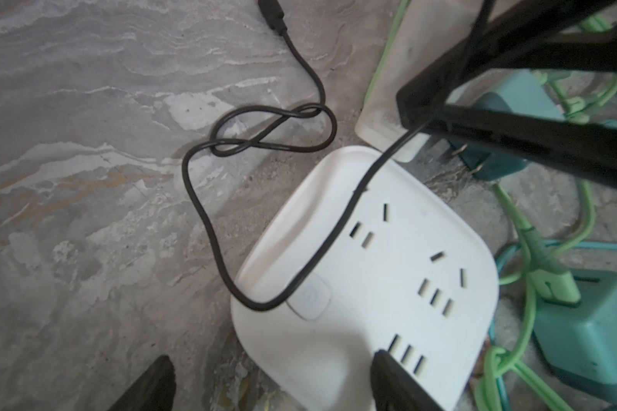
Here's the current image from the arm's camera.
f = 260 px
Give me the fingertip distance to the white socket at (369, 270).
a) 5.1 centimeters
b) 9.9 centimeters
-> a
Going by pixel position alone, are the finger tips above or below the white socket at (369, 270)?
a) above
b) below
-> b
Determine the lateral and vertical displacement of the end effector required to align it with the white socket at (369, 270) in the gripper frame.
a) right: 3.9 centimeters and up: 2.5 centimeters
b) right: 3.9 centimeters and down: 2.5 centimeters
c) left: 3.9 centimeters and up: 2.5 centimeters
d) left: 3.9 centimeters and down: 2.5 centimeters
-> a
